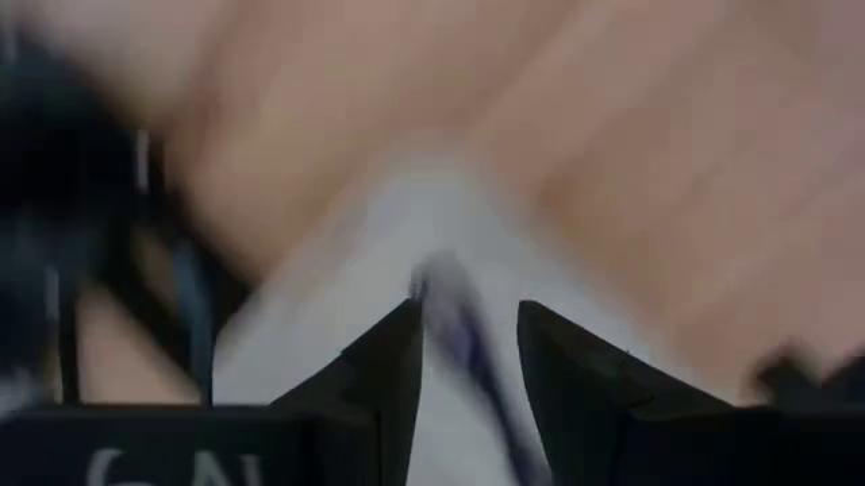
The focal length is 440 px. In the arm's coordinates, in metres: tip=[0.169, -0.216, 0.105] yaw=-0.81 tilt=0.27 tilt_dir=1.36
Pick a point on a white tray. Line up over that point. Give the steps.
White tray: pixel (339, 272)
Spot straight below the gripper: (493, 255)
Error right in the picture ~ -0.085 m
Error up in the picture ~ -0.011 m
Picture right, in the arm's axes = (cos(yaw), sin(yaw)) = (cos(-0.81), sin(-0.81)) = (0.689, -0.724)
Picture up, in the arm's axes = (-sin(yaw), cos(yaw)) = (0.724, 0.689)
Move = error right * picture right + error up * picture up = -0.085 * (0.689, -0.724) + (-0.011) * (0.724, 0.689) = (-0.067, 0.054) m
Target = tip + move = (0.169, -0.216) + (-0.067, 0.054) = (0.102, -0.162) m
Distance to move = sqrt((-0.067)**2 + 0.054**2) = 0.086 m
Lined up already (within 0.02 m)? 0.086 >= 0.02, so no
